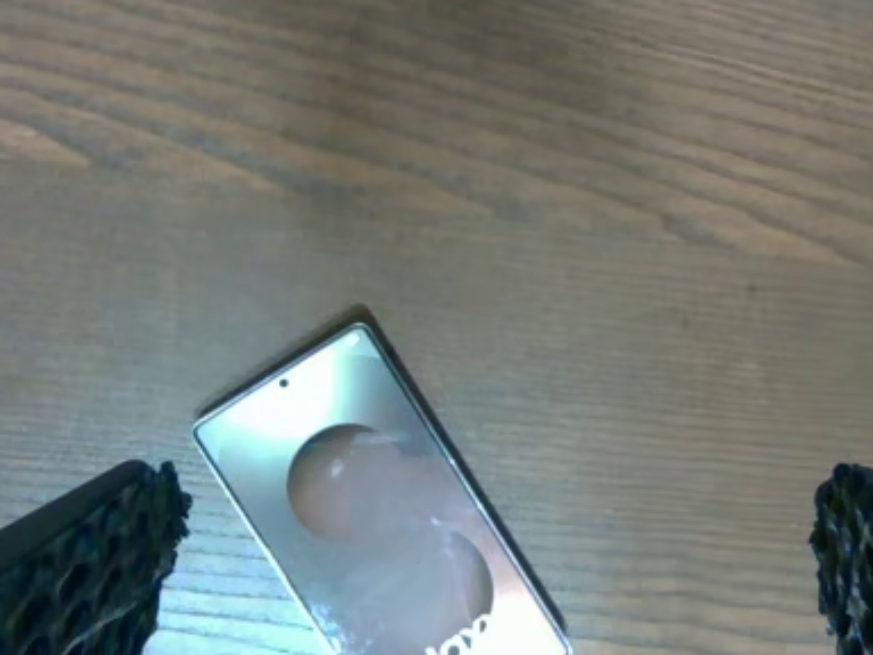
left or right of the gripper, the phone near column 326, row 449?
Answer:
Left
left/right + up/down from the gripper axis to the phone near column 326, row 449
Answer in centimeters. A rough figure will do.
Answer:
7 centimeters to the left, 12 centimeters down
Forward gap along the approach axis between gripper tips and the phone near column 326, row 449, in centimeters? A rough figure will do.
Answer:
15 centimeters
